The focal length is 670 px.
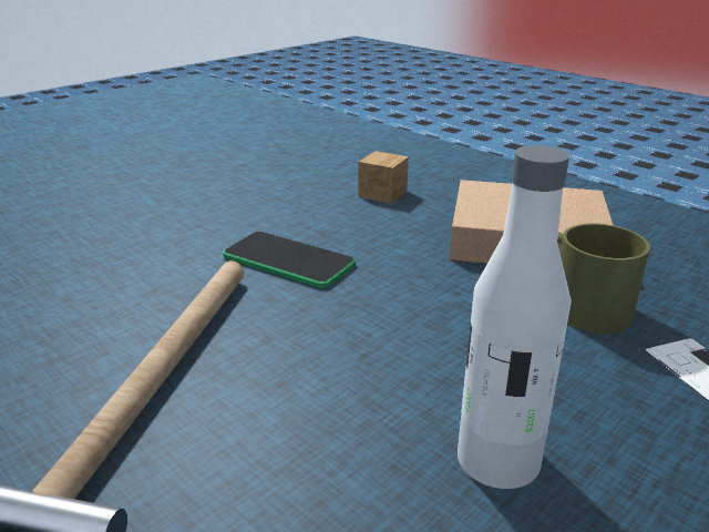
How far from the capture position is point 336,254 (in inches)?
29.73

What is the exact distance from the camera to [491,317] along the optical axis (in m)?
0.409

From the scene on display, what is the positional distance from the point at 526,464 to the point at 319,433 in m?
0.154

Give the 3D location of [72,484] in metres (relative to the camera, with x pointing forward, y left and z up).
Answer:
(0.441, 0.185, -0.144)

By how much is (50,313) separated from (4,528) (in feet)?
0.924

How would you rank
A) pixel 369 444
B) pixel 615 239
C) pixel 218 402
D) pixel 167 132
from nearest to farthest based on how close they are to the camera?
pixel 369 444
pixel 218 402
pixel 615 239
pixel 167 132

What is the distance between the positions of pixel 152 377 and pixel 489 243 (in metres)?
0.389

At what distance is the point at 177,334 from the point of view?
0.585 m

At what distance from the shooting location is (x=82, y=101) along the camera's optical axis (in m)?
1.364

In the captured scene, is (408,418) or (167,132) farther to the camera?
(167,132)

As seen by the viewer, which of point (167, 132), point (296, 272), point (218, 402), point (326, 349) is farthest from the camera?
point (167, 132)

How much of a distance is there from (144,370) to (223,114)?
2.746 ft

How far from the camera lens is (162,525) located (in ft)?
1.427

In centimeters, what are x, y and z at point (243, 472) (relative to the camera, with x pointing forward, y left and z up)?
(47.6, 7.9, -14.7)

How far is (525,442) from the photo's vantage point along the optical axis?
17.52 inches

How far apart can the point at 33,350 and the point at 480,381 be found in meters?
0.407

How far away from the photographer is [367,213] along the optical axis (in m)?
0.876

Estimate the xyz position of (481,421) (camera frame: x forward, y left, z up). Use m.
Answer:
(0.446, -0.084, -0.104)

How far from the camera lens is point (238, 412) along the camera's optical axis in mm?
532

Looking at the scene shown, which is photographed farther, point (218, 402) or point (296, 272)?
point (296, 272)

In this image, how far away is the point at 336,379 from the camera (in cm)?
56.9

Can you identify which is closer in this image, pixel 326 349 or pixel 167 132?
pixel 326 349

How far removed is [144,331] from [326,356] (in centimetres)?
17.6
